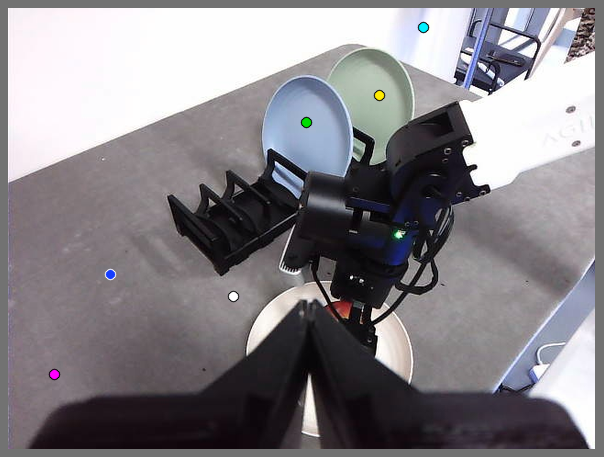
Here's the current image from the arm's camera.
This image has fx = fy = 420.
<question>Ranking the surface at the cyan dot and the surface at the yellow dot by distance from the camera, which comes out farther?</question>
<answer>the surface at the cyan dot</answer>
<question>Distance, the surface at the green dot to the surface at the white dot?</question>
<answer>12.0 in</answer>
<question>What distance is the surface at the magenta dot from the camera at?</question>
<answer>19.9 in</answer>
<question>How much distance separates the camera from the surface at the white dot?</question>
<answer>23.1 in</answer>
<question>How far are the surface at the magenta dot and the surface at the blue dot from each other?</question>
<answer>6.0 in</answer>
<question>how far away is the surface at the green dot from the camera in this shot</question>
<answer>27.0 in</answer>
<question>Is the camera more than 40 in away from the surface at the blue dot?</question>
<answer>no</answer>
